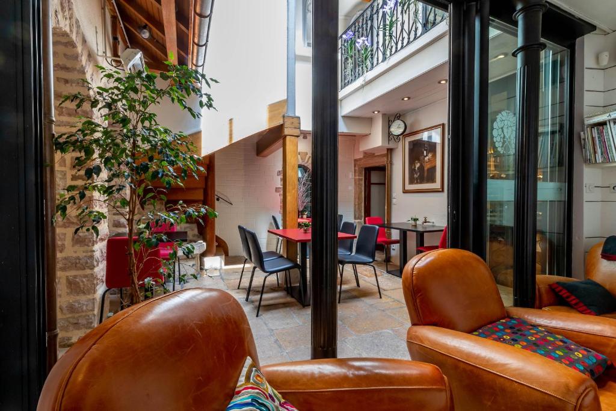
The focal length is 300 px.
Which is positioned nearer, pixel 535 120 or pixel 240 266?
pixel 535 120

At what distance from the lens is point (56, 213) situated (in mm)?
1355

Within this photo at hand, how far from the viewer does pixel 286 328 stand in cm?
263

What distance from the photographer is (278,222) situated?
21.0 feet

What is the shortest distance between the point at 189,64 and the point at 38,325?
350cm

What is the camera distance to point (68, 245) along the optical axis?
85.5 inches

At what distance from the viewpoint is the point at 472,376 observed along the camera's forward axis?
1.02 m

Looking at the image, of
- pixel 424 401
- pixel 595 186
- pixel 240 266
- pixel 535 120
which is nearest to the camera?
pixel 424 401

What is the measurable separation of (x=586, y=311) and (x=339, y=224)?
4.02m

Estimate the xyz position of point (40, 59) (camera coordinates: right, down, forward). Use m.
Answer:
(-1.02, -0.56, 1.13)

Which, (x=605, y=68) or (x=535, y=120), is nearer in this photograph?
(x=535, y=120)

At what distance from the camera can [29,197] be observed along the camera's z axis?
3.53 feet

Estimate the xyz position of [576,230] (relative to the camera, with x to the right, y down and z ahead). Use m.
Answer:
(2.36, 0.22, 2.60)

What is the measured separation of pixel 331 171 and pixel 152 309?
3.15 ft

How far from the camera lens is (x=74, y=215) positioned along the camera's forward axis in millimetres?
2180

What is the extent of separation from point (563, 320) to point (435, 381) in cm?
90

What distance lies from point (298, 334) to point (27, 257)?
194 centimetres

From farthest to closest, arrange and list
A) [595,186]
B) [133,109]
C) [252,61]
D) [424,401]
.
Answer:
[252,61] → [595,186] → [133,109] → [424,401]

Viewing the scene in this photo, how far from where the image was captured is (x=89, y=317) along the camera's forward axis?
2244 millimetres

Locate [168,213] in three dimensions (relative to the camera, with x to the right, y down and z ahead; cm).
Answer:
(-80, 5, 170)

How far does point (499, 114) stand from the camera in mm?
2369

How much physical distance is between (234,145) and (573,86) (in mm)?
5353

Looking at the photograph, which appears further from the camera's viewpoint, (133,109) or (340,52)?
(340,52)
